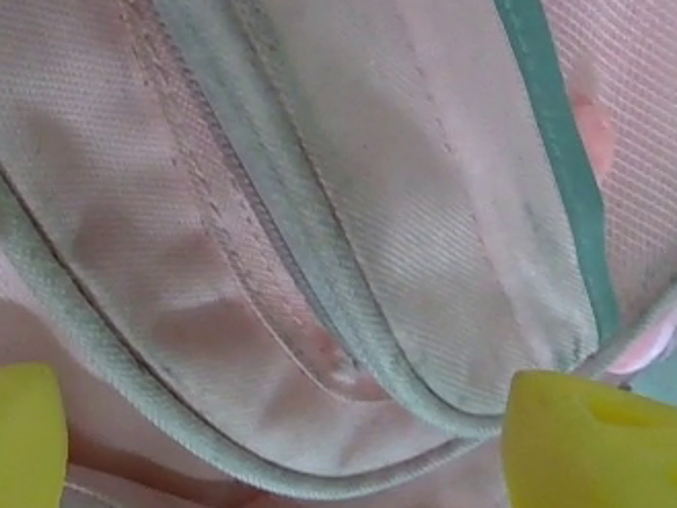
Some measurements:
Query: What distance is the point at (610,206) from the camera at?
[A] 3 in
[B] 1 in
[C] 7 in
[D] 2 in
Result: C
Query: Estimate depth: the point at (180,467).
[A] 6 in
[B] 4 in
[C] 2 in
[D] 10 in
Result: A
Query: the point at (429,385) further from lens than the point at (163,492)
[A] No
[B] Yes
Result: A
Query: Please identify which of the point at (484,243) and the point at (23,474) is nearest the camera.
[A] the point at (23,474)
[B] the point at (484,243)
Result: A
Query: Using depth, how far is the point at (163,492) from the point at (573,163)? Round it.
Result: 4 in
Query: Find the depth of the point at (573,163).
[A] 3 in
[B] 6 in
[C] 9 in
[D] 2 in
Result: B
